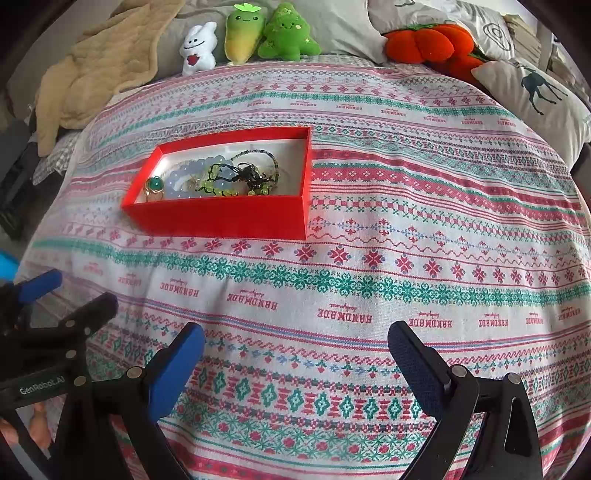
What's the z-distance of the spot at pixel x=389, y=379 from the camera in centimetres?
about 13.8 cm
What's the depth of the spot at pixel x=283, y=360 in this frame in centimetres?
about 15.0 cm
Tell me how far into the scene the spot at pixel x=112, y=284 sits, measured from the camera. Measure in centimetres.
about 18.8 cm
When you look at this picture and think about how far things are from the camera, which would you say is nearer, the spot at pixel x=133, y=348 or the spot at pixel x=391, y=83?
the spot at pixel x=133, y=348
